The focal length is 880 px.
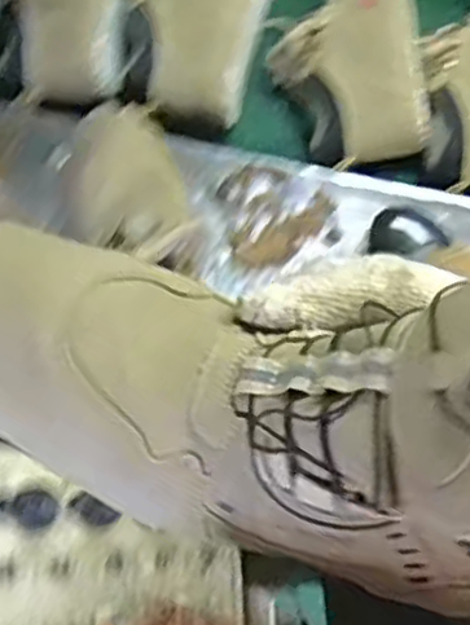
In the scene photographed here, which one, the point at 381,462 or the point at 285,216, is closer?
the point at 381,462

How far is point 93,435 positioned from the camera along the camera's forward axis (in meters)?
0.341

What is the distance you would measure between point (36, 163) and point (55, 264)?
52.7cm

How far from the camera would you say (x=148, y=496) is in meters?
0.349

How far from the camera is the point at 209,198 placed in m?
0.836

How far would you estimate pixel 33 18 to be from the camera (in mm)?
859

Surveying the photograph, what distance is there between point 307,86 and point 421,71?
0.110 metres

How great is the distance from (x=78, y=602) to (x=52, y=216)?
363 millimetres

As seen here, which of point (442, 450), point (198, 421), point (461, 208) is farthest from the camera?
point (461, 208)

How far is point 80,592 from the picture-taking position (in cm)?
73.8

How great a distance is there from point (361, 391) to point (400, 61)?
0.588 meters

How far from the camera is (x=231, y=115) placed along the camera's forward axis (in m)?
0.863

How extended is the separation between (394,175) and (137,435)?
0.587 m

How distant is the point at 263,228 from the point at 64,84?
0.782 ft

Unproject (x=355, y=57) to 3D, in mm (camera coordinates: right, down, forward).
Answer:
(113, -239, 823)

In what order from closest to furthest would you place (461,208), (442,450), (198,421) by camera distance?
(442,450) → (198,421) → (461,208)

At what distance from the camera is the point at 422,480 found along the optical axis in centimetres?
28.6

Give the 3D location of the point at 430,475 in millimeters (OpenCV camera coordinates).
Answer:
(64, 53, 281)

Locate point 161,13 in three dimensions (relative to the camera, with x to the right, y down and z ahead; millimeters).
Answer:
(-70, -285, 845)

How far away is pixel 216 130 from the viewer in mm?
858

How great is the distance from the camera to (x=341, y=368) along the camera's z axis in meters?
0.315

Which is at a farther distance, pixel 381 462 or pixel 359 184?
pixel 359 184

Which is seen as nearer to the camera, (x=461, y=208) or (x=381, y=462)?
(x=381, y=462)
